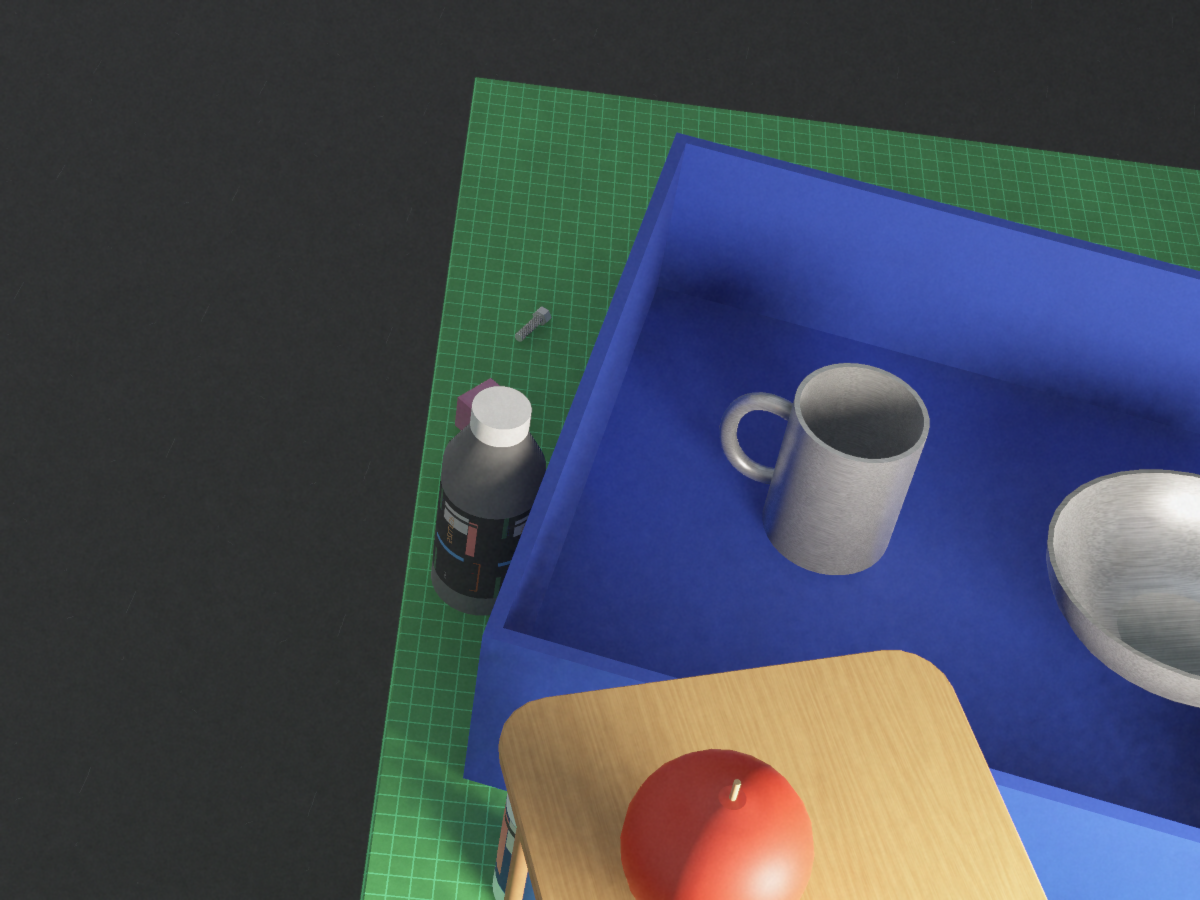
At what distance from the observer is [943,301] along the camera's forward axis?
4.057 ft

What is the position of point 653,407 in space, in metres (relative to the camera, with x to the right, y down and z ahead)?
(0.032, -0.026, 1.215)

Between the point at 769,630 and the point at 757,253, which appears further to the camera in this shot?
the point at 757,253

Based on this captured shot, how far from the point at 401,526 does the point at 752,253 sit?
1.033 m

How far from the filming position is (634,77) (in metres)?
2.810

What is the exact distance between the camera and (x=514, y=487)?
1.027 metres

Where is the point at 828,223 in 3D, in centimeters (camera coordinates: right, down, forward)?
(13.8, -13.7, 121.7)

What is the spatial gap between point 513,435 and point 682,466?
0.651ft

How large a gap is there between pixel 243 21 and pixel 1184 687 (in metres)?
2.075

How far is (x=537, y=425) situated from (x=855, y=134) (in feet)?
1.241

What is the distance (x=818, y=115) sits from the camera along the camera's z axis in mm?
2804

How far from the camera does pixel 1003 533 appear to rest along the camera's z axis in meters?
1.181

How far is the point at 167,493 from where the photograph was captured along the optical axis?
2.201 m

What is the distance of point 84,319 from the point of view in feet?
7.750

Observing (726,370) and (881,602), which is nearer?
(881,602)

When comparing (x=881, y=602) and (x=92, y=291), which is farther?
(x=92, y=291)

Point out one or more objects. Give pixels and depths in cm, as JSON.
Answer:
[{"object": "bolt", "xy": [533, 323], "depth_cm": 124.5}]

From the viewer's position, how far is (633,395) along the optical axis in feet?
4.000
